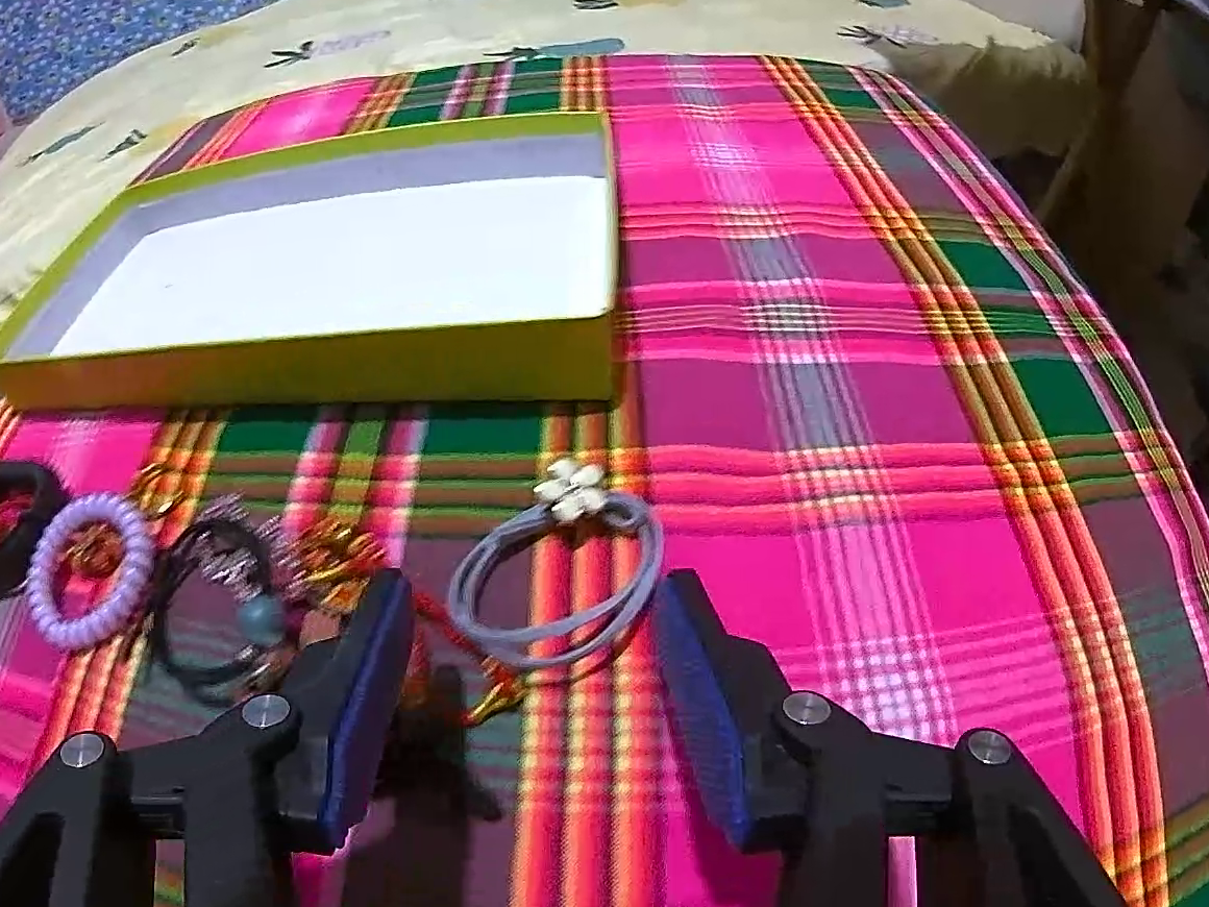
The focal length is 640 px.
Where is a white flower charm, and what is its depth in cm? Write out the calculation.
Location: (571, 490)
Opposite edges: (552, 462), (595, 513)
Apparent size = √((595 - 552)² + (513 - 462)²) = 67 px
True size ≈ 1.7 cm
Depth = focal length · true size / apparent size = 640 · 1.7 / 67 = 16.2 cm
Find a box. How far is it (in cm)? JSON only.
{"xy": [443, 260], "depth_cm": 25.6}
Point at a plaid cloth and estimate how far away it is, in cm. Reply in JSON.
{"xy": [912, 466], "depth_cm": 16.8}
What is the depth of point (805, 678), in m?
0.13
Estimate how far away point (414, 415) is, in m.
0.20
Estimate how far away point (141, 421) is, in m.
0.22
